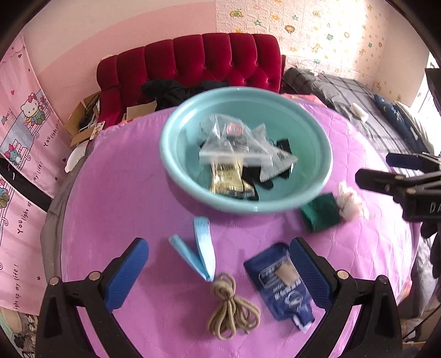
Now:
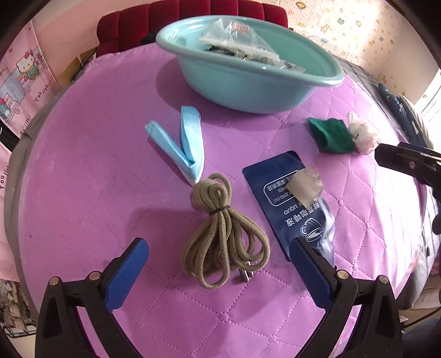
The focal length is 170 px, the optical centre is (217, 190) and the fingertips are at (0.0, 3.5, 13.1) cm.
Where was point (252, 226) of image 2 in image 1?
[248, 307]
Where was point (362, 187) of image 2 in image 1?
[345, 253]
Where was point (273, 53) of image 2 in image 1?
[266, 154]
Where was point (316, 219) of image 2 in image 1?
[298, 290]
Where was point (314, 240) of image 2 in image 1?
[294, 306]
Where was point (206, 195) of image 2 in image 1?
[218, 293]
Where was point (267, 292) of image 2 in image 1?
[262, 338]
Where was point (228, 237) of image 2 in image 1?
[234, 314]
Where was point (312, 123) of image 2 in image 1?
[302, 209]
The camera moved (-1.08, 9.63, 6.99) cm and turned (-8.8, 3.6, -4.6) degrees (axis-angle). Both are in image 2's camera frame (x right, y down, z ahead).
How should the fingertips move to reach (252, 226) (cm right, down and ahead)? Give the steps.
Same point in image 1: (248, 307)
Lens distortion: too large to triangulate
Depth ≈ 13.6 cm
Right of the camera ≈ 2.9 cm
Down from the camera ≈ 3.0 cm
Offset = (right, down, depth) - fingertips = (2.9, 3.0, 13.6) - (0.0, 3.5, 13.1) = (2.9, -0.5, 0.5) cm
Would closing now pinch that exact spot? maybe
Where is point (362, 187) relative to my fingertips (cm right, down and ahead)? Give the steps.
Same point in image 1: (345, 253)
Lens distortion: too large to triangulate
Depth ≈ 18.1 cm
Right of the camera ≈ 21.4 cm
Down from the camera ≈ -0.5 cm
Offset = (right, down, depth) - fingertips = (21.4, -0.5, 18.1) - (0.0, 3.5, 13.1) = (21.4, -4.0, 5.0) cm
Would closing now pinch that exact spot? no
